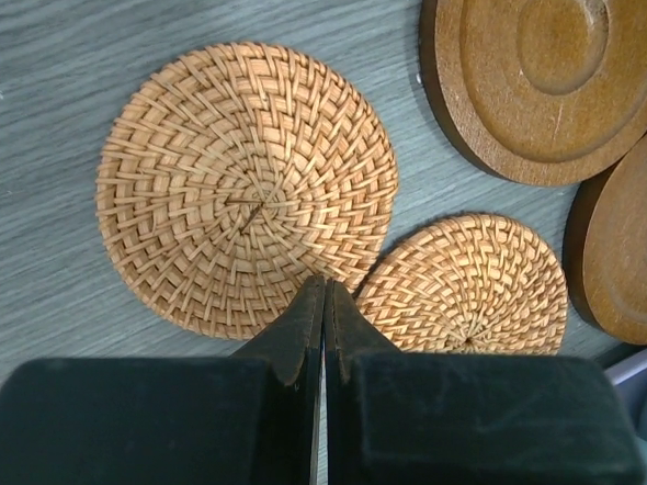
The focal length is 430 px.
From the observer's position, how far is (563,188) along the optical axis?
18.1 cm

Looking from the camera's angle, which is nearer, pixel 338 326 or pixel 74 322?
pixel 338 326

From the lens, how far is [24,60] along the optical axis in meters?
0.119

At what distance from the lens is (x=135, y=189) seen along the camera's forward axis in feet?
0.432

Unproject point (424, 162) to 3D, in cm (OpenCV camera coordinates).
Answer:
(3.8, -3.0, 16.0)

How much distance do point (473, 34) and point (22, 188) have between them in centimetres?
15.1

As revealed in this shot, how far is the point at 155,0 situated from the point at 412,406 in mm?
135

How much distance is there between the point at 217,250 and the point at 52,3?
83 millimetres

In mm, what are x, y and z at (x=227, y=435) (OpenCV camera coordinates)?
(-7, 14, 31)

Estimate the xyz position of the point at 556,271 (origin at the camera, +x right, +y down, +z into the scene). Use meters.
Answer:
(0.101, 0.013, 0.184)

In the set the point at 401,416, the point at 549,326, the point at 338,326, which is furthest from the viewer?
the point at 549,326

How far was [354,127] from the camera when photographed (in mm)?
143

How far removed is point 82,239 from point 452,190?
0.131 m

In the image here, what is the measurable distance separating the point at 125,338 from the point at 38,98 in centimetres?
8.0

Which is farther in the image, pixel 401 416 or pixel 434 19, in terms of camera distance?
pixel 434 19

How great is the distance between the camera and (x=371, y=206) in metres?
0.153

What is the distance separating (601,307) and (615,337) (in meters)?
0.022

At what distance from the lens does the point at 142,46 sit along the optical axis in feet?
0.412

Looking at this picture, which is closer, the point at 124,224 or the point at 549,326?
the point at 124,224

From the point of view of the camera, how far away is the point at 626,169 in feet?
0.571

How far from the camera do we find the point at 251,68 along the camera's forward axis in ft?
0.427

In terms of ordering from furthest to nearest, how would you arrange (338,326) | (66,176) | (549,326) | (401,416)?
(549,326), (66,176), (338,326), (401,416)

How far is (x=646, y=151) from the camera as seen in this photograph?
17.5cm
